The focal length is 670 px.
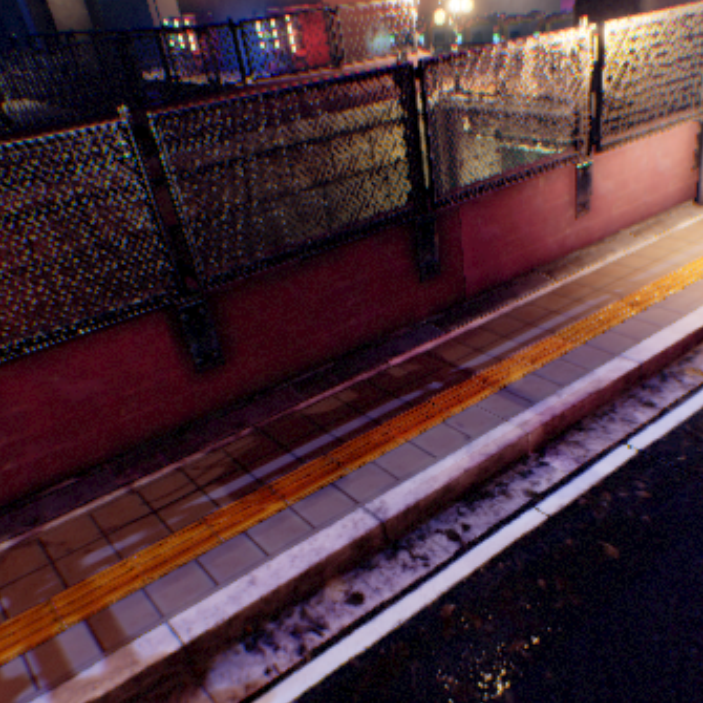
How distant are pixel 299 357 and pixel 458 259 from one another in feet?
6.45

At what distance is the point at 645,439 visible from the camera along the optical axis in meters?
4.87

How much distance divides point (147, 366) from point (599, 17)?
343 inches

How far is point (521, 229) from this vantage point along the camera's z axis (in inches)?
286

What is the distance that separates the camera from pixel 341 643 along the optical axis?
3663 millimetres

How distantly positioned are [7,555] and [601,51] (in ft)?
22.3

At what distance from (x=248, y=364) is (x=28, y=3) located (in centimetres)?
3355

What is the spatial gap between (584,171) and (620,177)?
80 centimetres

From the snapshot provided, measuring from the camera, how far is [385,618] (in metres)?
3.77

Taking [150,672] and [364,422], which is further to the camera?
[364,422]

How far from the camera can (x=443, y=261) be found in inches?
267

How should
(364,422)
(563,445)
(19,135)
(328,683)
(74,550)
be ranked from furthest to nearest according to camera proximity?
(19,135), (364,422), (563,445), (74,550), (328,683)

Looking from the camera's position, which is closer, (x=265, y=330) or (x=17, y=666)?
(x=17, y=666)

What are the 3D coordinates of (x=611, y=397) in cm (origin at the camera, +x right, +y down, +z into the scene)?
(218, 39, 538)

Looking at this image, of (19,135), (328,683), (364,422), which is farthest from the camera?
(19,135)

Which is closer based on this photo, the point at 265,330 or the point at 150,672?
the point at 150,672

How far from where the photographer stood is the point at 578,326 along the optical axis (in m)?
6.27

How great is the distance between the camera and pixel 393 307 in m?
6.58

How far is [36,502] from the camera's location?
5.03 m

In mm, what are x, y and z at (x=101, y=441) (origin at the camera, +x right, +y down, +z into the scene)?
(-1857, 729, 5332)

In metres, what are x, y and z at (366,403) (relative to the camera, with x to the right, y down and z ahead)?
(0.14, 0.47, 5.62)

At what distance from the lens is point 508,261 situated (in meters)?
7.30

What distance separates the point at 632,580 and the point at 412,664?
141cm
